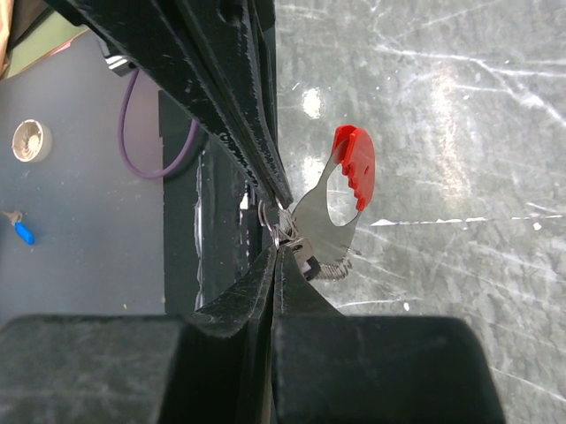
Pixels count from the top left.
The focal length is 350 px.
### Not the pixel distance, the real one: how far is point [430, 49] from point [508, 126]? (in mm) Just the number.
115

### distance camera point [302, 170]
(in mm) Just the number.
398

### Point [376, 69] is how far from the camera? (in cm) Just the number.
38.3

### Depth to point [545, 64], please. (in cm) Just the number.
33.2

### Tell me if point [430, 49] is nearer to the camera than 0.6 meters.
Yes.

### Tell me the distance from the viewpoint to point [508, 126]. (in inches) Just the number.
13.3

